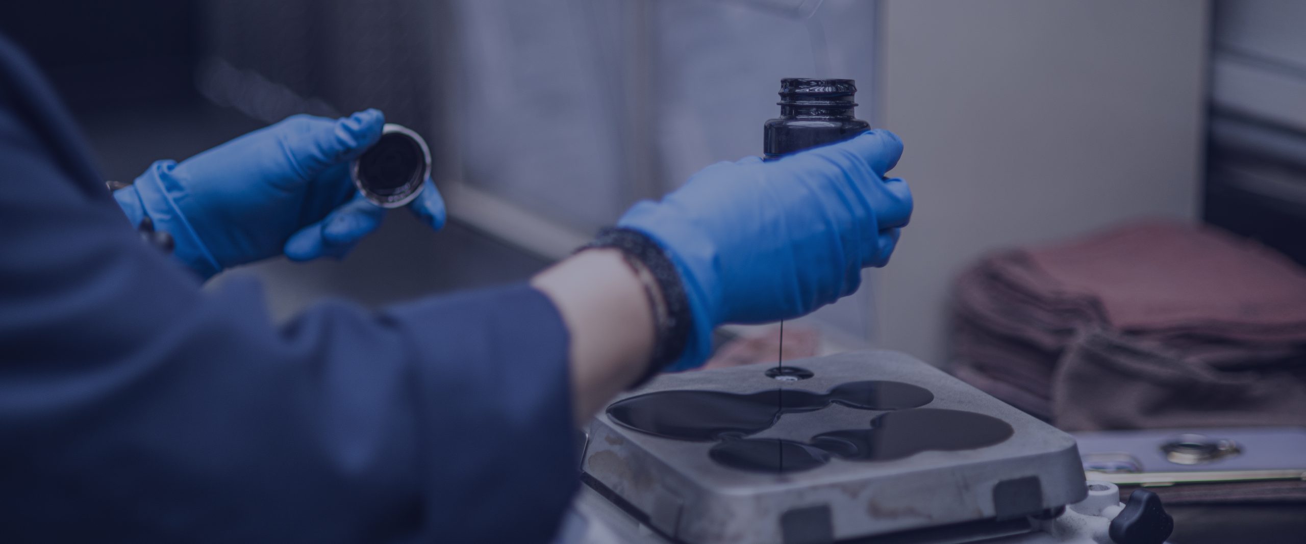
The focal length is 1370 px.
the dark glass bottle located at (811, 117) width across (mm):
50
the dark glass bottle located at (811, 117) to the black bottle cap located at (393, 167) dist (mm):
310
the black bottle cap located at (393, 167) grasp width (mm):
42
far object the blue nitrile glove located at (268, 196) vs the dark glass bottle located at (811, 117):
blue nitrile glove
